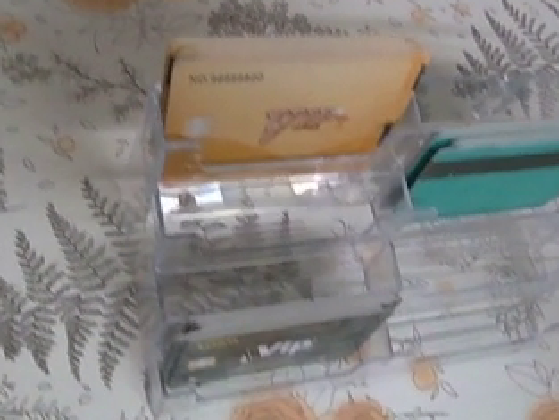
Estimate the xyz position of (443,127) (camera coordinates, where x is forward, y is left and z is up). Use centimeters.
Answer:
(26.5, -6.2, 3.1)

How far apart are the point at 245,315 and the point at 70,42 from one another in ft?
0.560

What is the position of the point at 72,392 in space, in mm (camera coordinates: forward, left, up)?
(283, 85, -74)

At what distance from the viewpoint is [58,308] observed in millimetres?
293

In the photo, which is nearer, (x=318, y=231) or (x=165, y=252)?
(x=165, y=252)

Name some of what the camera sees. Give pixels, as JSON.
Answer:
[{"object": "clear tray", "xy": [483, 288]}]

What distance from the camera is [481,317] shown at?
355 mm

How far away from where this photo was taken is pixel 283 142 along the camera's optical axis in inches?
10.01

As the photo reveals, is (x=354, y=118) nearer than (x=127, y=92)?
Yes

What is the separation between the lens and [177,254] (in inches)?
12.50

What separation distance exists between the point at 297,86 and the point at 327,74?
0.037 feet

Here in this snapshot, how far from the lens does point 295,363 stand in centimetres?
30.6

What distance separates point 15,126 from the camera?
31.4 cm

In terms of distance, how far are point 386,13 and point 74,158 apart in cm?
20.3

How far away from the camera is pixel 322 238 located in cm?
34.2

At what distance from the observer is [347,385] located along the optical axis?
32.1cm

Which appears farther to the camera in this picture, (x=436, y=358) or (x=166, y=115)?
(x=436, y=358)

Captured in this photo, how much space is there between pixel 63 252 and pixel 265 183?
99mm
